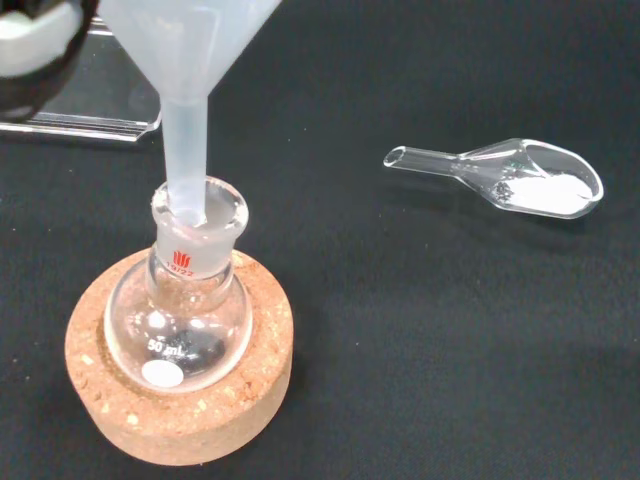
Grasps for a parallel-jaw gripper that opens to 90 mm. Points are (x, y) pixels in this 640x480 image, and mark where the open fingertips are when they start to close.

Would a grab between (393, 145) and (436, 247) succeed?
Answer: No

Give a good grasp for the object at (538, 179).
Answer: [[488, 138], [538, 236]]

